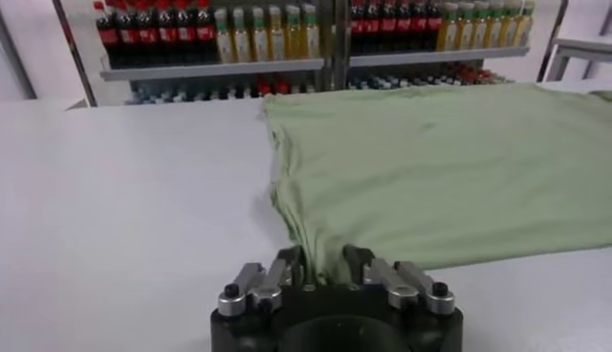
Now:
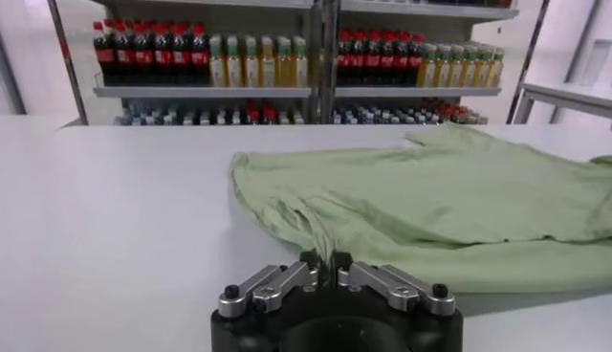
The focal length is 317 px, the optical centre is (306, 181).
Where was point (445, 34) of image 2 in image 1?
out of view
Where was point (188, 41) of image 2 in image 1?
[193, 16]
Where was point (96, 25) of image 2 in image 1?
[96, 5]
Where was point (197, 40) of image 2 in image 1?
[202, 14]
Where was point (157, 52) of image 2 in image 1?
[161, 29]
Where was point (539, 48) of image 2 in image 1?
out of view
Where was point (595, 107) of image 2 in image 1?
out of view
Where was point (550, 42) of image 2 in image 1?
out of view
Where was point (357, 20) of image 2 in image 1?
out of view
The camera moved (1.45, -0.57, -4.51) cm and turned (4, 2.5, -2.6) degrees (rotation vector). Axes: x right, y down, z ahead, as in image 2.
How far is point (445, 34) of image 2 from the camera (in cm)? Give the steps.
Match in image 1: out of view, so can't triangulate
Depth: about 177.1 cm
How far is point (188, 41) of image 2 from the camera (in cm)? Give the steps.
Match in image 1: (193, 16)
Lens distortion: small
Without the rotation = (193, 16) rotated by (-4, -2.5, 2.6) degrees = (188, 36)
Parallax in y = 36 - 41 = -5 px, too small to triangulate
Depth: about 128.2 cm
